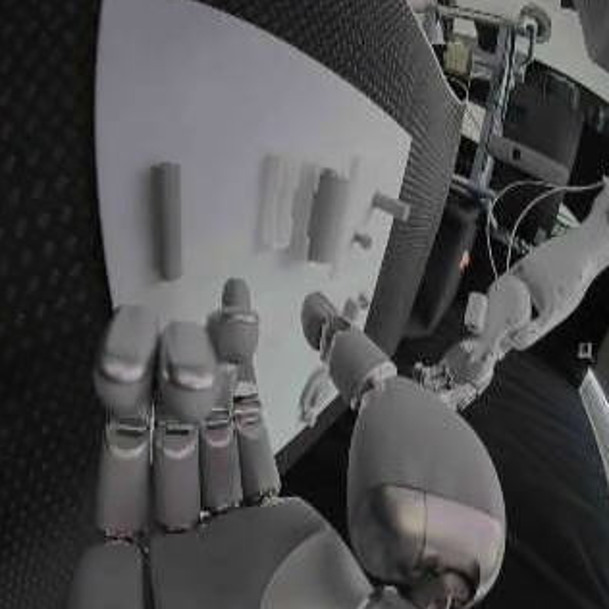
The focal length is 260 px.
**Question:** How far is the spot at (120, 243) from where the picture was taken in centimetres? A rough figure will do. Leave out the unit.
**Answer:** 11

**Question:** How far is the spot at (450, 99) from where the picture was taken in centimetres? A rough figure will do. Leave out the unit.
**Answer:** 44

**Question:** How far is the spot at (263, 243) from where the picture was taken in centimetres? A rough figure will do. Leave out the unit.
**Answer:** 20

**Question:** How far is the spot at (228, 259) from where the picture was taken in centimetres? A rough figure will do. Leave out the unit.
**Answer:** 18

